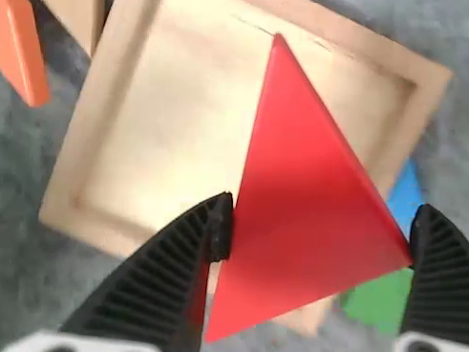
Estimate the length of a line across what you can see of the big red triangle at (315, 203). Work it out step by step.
Actual span: about 4.0 cm
Opposite edges: (240, 187), (395, 221)
Span in pixels = sqrt((395 - 240)^2 + (221 - 187)^2) = 159 px
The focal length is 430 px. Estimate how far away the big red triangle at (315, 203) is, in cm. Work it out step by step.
Depth = focal length * actual span / span in pixels = 430 * 4.0 / 159 = 10.8 cm
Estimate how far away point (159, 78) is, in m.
0.169
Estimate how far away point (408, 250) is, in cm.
11.2
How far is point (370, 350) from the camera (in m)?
0.193
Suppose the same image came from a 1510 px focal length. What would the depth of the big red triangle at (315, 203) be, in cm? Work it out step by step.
Depth = focal length * actual span / span in pixels = 1510 * 4.0 / 159 = 38.0 cm
